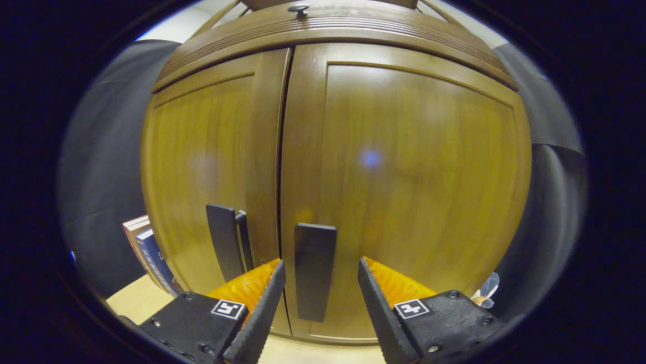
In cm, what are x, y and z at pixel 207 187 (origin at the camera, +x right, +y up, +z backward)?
(-12.5, -0.5, -16.4)

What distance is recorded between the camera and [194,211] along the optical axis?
17.3 cm

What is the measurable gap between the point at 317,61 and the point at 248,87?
0.234 ft

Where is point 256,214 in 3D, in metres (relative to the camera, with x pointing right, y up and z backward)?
(-0.064, -0.034, -0.158)

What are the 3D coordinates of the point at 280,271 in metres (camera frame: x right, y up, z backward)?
(-0.035, -0.084, -0.126)

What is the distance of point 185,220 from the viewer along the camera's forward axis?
0.18 metres

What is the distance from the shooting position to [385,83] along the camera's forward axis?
0.12 meters

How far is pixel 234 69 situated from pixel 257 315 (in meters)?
0.24

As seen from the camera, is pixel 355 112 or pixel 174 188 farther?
pixel 174 188

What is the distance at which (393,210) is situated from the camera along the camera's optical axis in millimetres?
137

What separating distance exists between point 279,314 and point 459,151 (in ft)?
1.03

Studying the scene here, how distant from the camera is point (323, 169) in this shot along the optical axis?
0.462ft

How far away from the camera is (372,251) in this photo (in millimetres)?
146

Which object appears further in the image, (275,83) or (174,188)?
(174,188)

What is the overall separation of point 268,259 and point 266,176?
10.0 cm

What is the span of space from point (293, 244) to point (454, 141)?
181 mm

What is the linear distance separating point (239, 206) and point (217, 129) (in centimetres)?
9.4

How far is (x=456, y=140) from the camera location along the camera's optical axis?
0.12 meters

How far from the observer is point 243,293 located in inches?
3.15

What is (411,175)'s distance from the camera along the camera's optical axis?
13.0 centimetres

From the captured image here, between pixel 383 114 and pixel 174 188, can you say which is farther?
pixel 174 188
